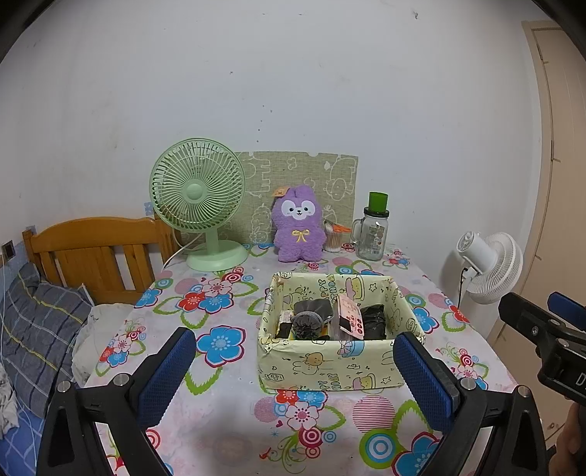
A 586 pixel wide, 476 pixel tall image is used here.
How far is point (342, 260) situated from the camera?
2.142 ft

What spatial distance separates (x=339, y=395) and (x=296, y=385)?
6.1 centimetres

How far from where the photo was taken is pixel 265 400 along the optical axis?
0.254 metres

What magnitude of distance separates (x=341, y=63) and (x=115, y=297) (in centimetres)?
118.5

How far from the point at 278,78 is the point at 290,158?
0.258m

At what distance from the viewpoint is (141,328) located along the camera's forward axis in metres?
0.356

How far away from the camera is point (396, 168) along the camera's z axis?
2.338 ft

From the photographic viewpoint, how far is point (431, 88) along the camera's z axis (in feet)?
2.002

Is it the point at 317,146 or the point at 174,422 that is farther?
the point at 317,146

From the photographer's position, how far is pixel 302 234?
624mm

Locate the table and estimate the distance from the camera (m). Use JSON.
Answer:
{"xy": [221, 424], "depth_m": 0.213}

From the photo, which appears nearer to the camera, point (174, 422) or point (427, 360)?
point (427, 360)

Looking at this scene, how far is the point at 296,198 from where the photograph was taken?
2.202 ft

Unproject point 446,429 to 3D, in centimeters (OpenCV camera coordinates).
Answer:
(4.8, 5.8, 4.3)

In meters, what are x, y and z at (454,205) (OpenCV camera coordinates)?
(0.627, -0.141, 0.768)

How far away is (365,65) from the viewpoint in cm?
58.5

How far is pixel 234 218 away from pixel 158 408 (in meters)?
0.701

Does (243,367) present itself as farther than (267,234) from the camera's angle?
No
